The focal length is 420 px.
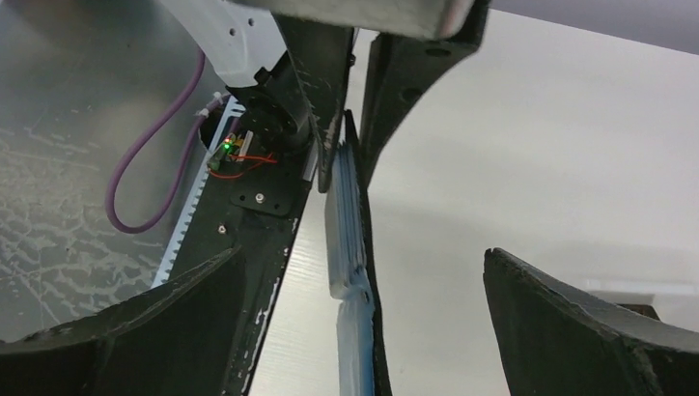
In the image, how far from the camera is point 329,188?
0.20 meters

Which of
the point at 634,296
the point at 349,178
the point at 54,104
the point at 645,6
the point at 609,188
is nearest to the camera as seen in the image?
the point at 349,178

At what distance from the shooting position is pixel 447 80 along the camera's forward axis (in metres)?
0.54

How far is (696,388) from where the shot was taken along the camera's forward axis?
51mm

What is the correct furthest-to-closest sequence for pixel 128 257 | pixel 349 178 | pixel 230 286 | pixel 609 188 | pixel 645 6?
1. pixel 645 6
2. pixel 609 188
3. pixel 128 257
4. pixel 349 178
5. pixel 230 286

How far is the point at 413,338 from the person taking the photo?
425 mm

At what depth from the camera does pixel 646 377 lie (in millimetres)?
60

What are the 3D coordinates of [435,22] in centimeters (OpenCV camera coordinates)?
(1.4, -2.8, 6.6)

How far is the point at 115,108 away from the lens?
1.705 ft

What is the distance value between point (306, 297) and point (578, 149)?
374 mm

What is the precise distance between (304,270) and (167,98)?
0.912 ft

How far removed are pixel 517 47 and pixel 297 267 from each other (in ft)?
1.35

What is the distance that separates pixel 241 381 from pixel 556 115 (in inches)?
18.92

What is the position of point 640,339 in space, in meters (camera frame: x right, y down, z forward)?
(0.049, 0.024, 0.067)

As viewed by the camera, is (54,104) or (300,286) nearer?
(300,286)

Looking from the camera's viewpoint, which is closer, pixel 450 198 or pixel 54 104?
pixel 450 198

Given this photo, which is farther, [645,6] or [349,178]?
[645,6]

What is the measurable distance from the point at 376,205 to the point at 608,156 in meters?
0.30

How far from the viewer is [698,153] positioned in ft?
1.65

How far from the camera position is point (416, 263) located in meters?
0.45

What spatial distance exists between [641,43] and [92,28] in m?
0.74

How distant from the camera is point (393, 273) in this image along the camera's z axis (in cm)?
44.9

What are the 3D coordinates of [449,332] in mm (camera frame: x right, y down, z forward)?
(104, 141, 427)
